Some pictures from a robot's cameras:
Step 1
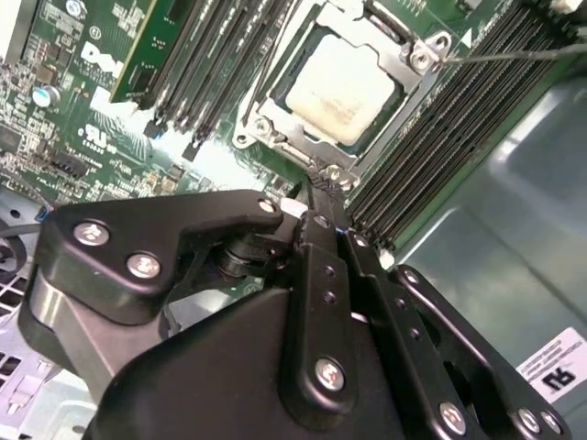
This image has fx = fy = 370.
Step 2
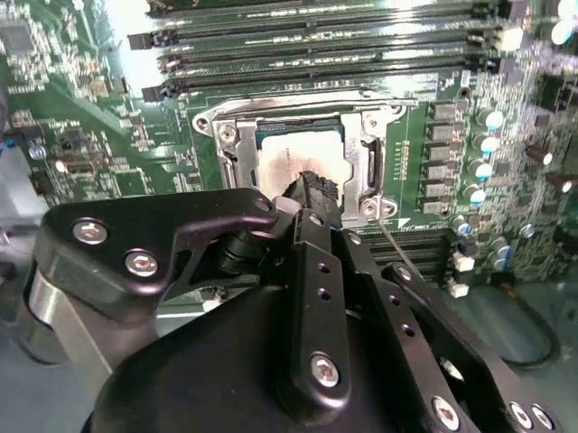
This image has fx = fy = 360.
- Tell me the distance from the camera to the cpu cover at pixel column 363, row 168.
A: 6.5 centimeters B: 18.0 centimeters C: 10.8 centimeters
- B
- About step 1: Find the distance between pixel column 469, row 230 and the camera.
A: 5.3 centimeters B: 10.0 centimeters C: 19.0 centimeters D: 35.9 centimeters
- C
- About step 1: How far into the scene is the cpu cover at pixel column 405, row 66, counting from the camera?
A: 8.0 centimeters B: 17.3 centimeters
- B
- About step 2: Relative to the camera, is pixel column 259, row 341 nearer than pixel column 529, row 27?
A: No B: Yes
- B
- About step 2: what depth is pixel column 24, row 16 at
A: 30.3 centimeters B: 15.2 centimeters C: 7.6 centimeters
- B
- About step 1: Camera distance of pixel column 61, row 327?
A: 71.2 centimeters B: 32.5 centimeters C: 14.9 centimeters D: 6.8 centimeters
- D
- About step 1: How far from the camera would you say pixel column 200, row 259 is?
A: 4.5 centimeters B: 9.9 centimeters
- B
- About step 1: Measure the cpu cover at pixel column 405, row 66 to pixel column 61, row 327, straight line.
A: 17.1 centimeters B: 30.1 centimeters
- A
